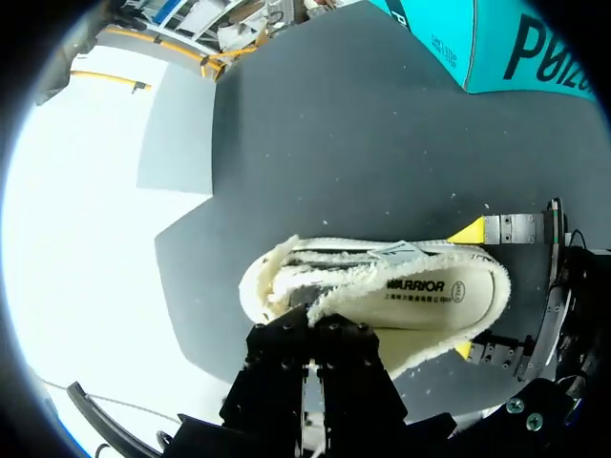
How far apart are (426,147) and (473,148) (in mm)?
51

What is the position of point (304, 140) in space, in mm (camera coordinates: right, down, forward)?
(-9, -113, 224)

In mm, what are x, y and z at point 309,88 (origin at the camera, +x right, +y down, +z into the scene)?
(-3, -197, 218)

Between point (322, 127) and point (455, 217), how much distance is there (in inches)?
6.83

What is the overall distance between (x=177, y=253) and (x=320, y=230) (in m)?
0.367

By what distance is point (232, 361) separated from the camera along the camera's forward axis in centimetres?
31.5

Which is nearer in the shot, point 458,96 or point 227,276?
point 458,96

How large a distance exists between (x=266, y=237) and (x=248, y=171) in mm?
100

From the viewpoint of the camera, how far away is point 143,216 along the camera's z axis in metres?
0.279

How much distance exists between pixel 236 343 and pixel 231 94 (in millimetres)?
463

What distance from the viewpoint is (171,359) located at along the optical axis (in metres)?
0.951

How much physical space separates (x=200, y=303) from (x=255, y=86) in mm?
426

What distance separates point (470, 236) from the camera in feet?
0.383

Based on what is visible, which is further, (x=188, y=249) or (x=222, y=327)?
(x=188, y=249)

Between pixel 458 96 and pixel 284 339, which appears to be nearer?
pixel 284 339

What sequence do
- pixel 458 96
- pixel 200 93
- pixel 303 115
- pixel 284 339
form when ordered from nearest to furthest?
pixel 284 339 → pixel 458 96 → pixel 303 115 → pixel 200 93

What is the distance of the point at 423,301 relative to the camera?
0.440 ft

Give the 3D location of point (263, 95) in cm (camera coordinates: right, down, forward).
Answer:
(-7.7, -22.1, 25.8)

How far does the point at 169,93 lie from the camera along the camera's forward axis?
0.729 ft

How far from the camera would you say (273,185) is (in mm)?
247

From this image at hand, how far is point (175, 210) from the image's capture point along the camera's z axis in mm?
319

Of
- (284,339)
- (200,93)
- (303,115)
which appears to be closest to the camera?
(284,339)

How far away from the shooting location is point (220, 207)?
0.985 ft
